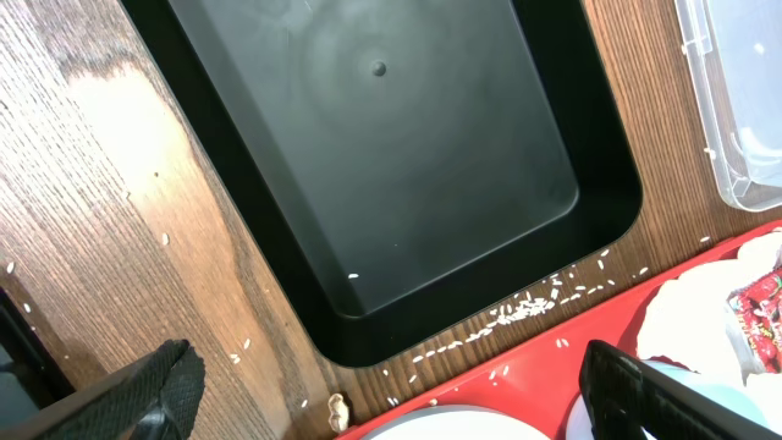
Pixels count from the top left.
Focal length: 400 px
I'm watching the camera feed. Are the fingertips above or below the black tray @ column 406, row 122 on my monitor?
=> below
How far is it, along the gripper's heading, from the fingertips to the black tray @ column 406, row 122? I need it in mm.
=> 152
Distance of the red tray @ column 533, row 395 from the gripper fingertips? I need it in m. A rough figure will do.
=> 0.21
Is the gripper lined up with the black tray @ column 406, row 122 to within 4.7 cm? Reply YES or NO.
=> YES
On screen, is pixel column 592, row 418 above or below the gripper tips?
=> below
